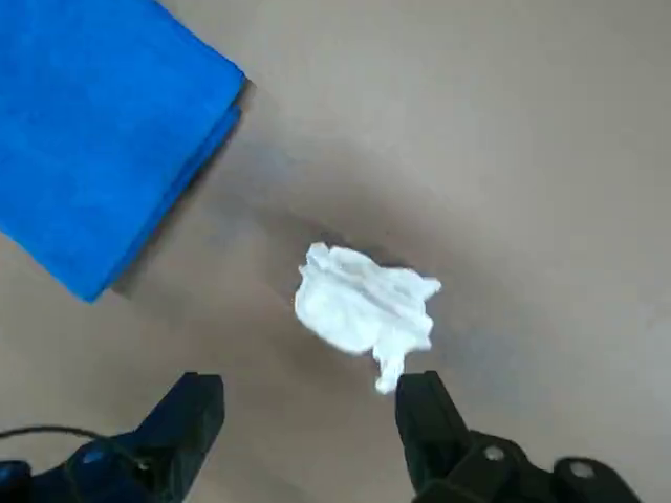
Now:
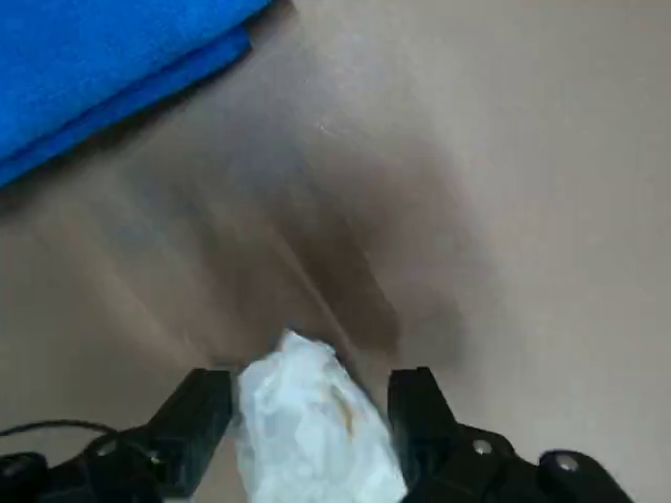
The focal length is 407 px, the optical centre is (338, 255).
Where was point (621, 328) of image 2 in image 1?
[508, 173]
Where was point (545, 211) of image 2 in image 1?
[430, 126]
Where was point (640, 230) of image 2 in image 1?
[488, 112]
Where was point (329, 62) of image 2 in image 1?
[282, 101]
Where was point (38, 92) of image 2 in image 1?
[156, 176]
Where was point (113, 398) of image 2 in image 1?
[242, 336]
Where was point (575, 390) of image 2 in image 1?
[501, 221]
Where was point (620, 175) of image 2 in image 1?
[461, 88]
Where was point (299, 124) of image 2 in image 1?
[280, 139]
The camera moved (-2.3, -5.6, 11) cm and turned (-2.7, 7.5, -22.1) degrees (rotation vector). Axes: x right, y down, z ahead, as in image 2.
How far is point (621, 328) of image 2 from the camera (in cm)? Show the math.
In image 1: (508, 173)
Lens distortion: small
Without the rotation = (508, 173) rotated by (2.7, -7.5, 22.1) degrees = (471, 215)
Parallax in x = 471 - 621 = -150 px
Pixels from centre = 471 - 338 = 133 px
Depth = (focal length * move right - pixels from centre * move ahead) / parallax = (407 * (-2.3) - 133 * 11) / (-150) = (-936.1 - 1463) / (-150) = -2399.1 / (-150) = 16.0 cm
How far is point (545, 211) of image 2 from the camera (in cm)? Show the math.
In image 1: (430, 126)
Lens distortion: small
Without the rotation = (430, 126) rotated by (2.7, -7.5, 22.1) degrees = (422, 143)
Parallax in x = 422 - 545 = -123 px
Pixels from centre = 422 - 338 = 84 px
Depth = (focal length * move right - pixels from centre * move ahead) / parallax = (407 * (-2.3) - 84 * 11) / (-123) = (-936.1 - 924) / (-123) = -1860.1 / (-123) = 15.1 cm
